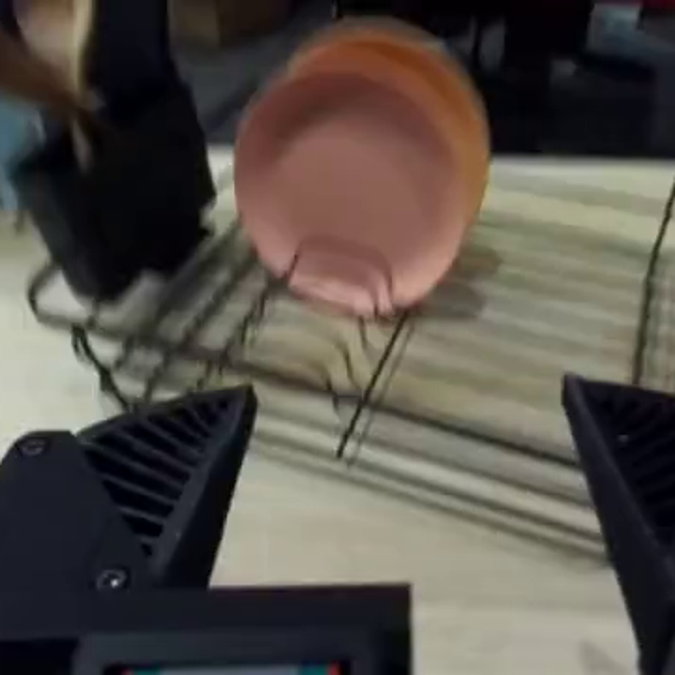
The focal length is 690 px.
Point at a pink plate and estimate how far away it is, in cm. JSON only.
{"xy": [351, 197], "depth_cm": 49.9}
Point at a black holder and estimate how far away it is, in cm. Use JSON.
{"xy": [115, 209], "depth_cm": 45.8}
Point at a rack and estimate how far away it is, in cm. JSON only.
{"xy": [422, 383], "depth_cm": 47.7}
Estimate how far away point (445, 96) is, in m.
0.47
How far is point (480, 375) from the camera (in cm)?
48.1
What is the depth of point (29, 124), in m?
0.62
